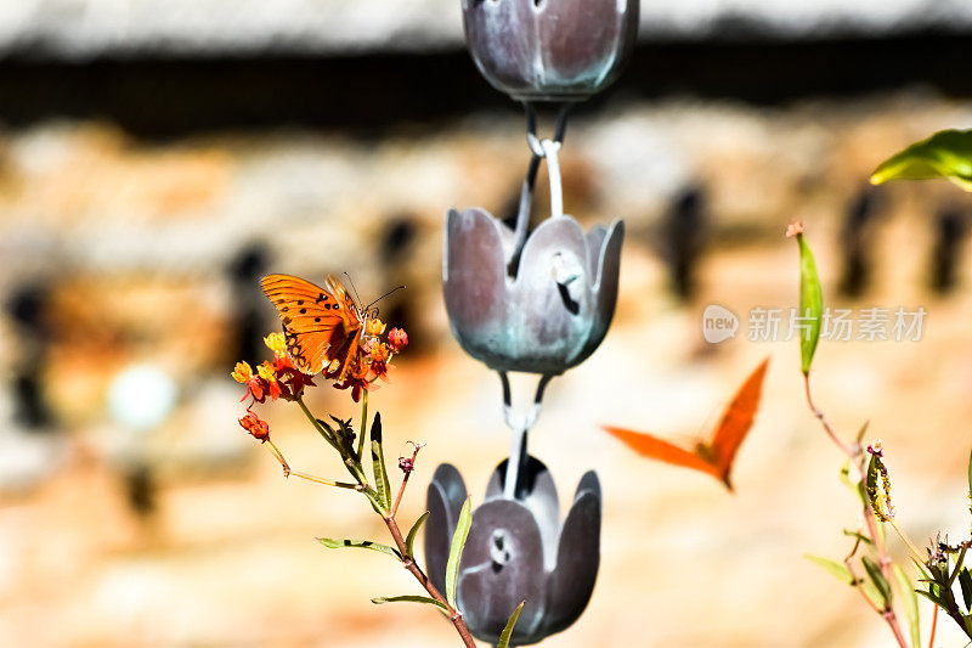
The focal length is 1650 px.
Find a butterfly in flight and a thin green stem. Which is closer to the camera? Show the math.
Butterfly in flight: at (719, 441), depth ≈ 70.1 cm
Thin green stem: at (866, 510), depth ≈ 60.3 cm
Depths: 60.3 < 70.1
Closer to the camera: thin green stem
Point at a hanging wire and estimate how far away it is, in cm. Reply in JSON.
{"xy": [532, 175], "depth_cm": 71.9}
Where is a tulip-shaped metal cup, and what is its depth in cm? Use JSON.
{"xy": [518, 552], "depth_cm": 70.7}
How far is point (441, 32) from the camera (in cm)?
94.0
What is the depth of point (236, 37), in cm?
92.7
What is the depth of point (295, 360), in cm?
60.1
